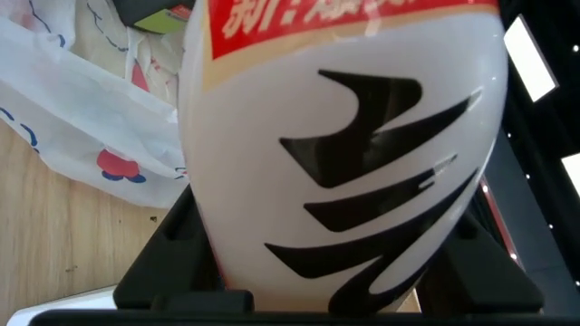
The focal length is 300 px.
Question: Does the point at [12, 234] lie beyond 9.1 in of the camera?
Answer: No

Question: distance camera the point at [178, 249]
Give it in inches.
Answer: Roughly 3.0 in

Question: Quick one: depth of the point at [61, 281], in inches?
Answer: Roughly 5.5 in

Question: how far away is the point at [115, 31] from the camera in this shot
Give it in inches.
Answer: Roughly 9.3 in

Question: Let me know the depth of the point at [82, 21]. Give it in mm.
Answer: Roughly 206 mm

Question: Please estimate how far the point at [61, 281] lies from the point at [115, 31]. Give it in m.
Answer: Roughly 0.190 m

